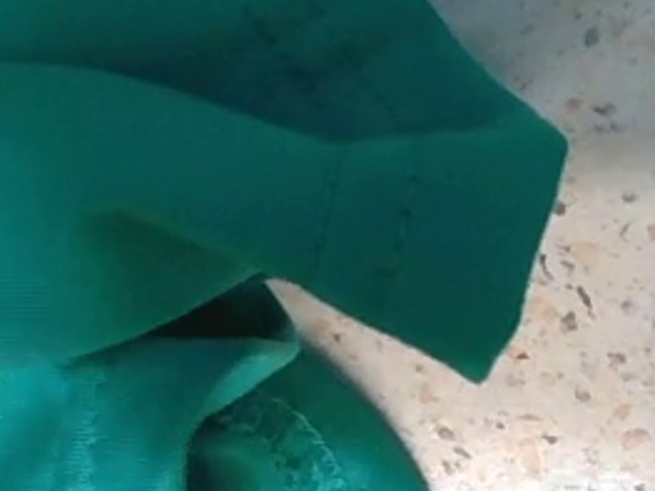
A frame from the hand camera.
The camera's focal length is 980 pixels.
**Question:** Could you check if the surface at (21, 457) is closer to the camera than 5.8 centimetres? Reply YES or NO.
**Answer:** NO.

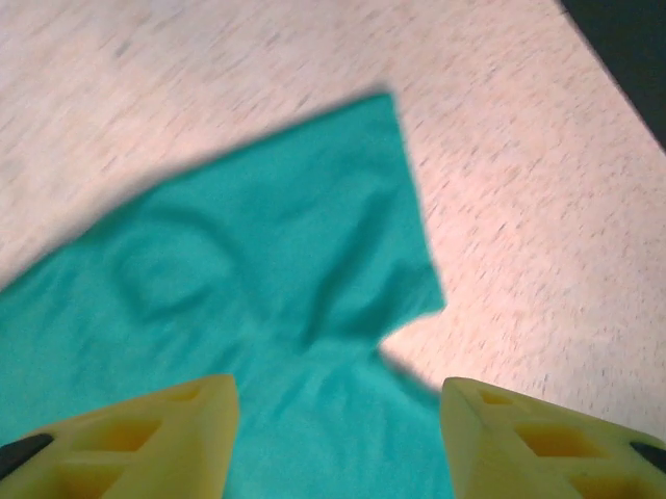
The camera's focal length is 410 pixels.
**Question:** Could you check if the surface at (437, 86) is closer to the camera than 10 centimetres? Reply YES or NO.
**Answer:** NO.

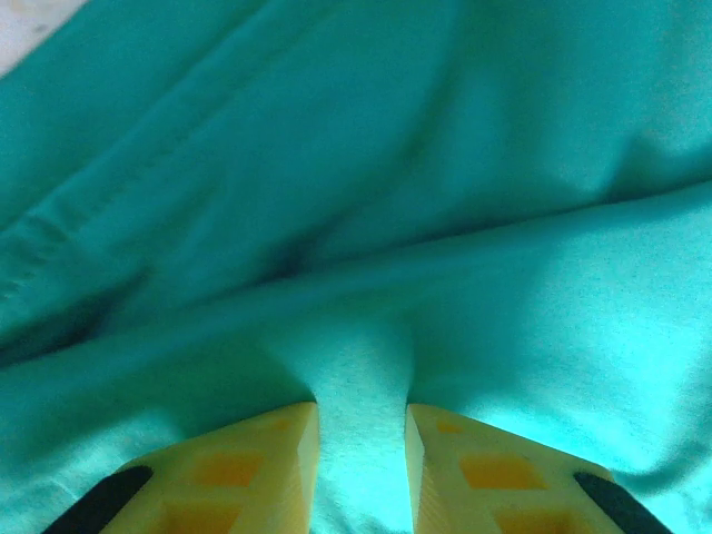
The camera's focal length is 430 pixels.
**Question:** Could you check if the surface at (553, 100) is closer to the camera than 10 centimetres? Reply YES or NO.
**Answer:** YES.

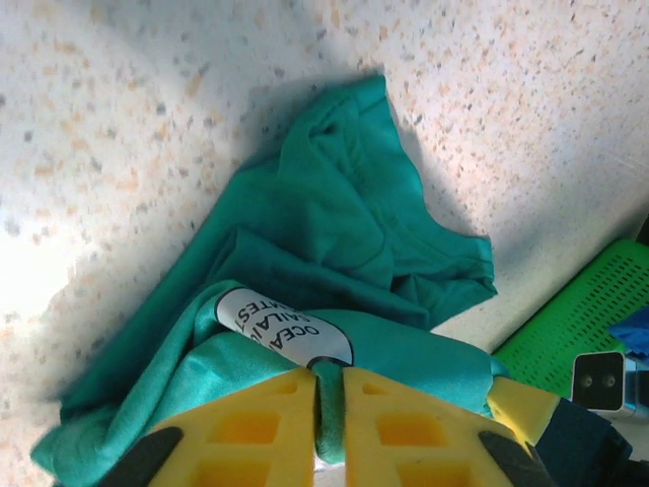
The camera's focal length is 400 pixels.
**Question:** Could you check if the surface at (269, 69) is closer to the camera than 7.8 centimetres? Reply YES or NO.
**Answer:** NO.

